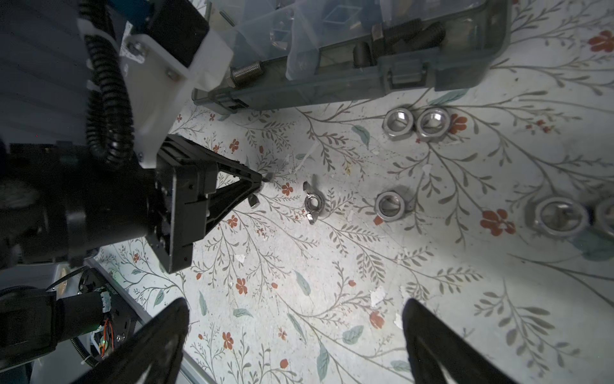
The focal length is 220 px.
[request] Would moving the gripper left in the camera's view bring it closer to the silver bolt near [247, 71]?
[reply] yes
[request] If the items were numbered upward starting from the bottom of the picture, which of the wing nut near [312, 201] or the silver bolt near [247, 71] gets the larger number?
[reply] the silver bolt
